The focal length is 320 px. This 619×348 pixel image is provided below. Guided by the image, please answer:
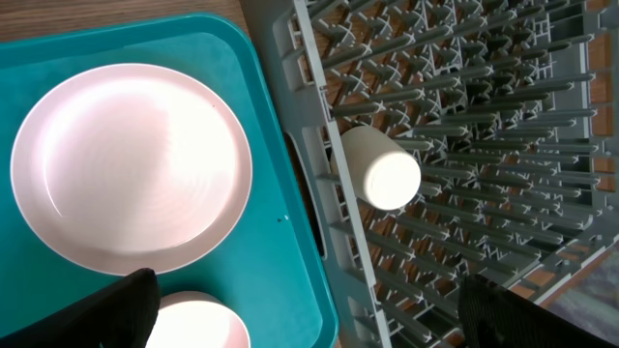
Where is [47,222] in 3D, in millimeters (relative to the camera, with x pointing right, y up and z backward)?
(-214, -39, -253)

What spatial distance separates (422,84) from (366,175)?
0.16 metres

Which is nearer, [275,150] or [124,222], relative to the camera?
[124,222]

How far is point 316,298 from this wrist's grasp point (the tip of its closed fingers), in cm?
31.5

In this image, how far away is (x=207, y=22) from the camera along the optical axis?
29.1 centimetres

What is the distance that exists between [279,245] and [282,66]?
19.3cm

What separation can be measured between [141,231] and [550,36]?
2.034 feet

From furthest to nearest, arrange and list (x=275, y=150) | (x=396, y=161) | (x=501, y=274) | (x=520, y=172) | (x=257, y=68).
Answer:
(x=520, y=172)
(x=501, y=274)
(x=275, y=150)
(x=257, y=68)
(x=396, y=161)

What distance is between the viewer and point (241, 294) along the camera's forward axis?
346mm

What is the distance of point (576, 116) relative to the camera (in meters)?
0.48

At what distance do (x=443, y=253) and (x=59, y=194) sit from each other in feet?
1.50

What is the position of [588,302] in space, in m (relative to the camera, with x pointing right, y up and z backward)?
(0.713, -0.326, -0.798)

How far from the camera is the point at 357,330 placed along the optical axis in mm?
354

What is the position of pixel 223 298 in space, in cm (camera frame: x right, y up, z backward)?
(-9.3, -13.3, -33.8)

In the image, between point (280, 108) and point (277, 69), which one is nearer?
point (277, 69)

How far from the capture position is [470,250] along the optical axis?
15.72 inches

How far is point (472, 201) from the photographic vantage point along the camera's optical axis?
1.468 ft

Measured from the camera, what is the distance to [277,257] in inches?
14.14

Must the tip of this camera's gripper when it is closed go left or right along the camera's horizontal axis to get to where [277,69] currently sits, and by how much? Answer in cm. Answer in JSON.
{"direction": "left", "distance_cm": 3.0}

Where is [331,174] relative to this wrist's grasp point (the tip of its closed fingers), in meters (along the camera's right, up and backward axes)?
(0.021, 0.034, -0.204)

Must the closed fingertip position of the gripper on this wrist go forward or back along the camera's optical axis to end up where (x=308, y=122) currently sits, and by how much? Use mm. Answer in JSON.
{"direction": "forward", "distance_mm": 191}

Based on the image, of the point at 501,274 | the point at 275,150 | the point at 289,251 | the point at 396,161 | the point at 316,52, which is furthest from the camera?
the point at 501,274

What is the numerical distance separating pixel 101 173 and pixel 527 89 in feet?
1.81

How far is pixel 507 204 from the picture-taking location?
1.665ft

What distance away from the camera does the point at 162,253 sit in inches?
11.69

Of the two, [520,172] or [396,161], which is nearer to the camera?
[396,161]

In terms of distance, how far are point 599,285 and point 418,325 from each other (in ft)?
2.55
